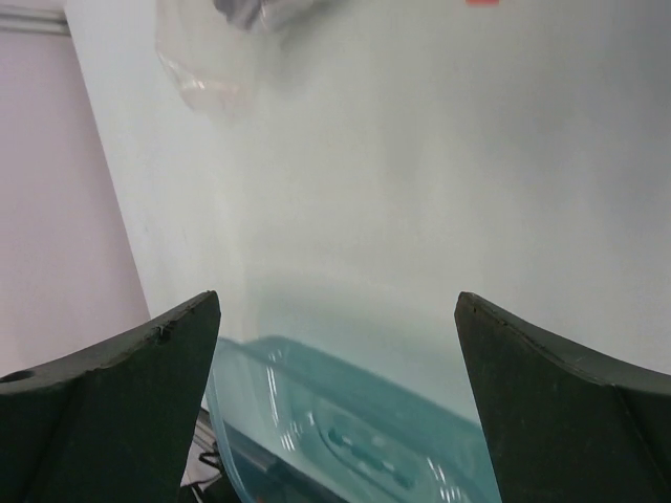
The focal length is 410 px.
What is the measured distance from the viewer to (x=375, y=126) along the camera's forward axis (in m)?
0.302

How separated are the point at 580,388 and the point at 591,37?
198mm

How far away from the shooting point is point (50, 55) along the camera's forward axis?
0.688m

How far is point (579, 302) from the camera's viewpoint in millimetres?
235

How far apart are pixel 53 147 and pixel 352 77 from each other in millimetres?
646

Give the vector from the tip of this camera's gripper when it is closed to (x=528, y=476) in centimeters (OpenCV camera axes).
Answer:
(4.4, 3.4, -5.6)

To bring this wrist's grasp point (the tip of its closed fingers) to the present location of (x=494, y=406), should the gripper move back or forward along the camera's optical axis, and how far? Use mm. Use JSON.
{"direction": "back", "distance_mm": 36}

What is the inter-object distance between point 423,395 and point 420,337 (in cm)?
5.3

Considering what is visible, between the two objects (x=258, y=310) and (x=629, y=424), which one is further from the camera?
(x=258, y=310)

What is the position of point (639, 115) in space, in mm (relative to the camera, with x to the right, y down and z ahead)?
(143, -66, 194)

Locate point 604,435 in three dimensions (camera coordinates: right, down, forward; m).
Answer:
(0.043, 0.030, 0.066)

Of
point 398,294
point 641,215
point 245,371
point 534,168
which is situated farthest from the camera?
point 245,371

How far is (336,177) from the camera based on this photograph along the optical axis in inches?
13.56

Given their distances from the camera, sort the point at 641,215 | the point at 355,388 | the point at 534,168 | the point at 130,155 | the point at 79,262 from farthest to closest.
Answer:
the point at 79,262 → the point at 130,155 → the point at 355,388 → the point at 534,168 → the point at 641,215

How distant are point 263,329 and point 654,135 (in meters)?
0.416

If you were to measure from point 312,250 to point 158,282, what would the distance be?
0.428 meters

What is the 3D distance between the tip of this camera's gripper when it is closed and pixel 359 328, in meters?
0.232

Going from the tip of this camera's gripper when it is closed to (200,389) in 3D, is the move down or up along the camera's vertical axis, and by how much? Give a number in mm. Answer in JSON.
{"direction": "down", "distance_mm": 26}

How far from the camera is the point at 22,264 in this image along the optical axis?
685 millimetres

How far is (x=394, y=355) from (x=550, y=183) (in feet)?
0.625

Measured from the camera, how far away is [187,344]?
119 mm

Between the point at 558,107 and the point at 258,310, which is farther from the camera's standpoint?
the point at 258,310

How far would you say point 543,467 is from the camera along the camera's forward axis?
0.283 ft

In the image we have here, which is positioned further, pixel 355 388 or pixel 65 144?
pixel 65 144

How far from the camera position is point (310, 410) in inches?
18.46

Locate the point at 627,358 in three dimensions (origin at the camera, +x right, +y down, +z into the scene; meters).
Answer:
(0.160, 0.058, 0.226)

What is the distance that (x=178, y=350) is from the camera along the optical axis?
0.113 metres
